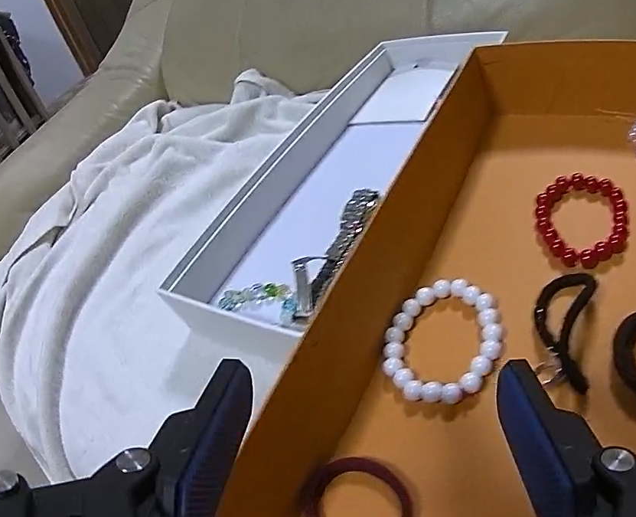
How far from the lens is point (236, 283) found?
1.044 ft

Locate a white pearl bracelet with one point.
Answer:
[442, 339]

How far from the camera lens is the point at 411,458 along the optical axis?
0.628 ft

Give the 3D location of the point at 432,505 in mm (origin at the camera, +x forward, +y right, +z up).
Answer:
(172, 45, -103)

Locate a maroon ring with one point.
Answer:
(361,511)

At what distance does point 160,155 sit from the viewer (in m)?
0.490

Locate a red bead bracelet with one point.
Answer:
(582, 222)

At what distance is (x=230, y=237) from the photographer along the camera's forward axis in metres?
0.326

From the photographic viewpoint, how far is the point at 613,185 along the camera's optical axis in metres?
0.228

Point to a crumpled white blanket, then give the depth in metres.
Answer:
(126, 197), 0.457 metres

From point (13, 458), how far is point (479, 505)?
115.4cm

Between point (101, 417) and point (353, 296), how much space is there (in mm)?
228

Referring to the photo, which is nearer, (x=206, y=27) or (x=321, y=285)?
(x=321, y=285)

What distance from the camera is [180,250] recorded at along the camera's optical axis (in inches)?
15.49

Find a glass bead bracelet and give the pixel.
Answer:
[258, 295]

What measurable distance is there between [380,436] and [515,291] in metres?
0.098

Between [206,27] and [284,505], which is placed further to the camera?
[206,27]

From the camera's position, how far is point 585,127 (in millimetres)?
280

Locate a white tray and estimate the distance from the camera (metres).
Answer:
(249, 219), 0.338 metres

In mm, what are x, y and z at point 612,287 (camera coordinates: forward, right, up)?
(196, 142, -15)

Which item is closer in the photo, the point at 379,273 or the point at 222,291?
the point at 379,273

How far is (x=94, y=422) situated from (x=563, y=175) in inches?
14.62

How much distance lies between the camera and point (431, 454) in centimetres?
18.8
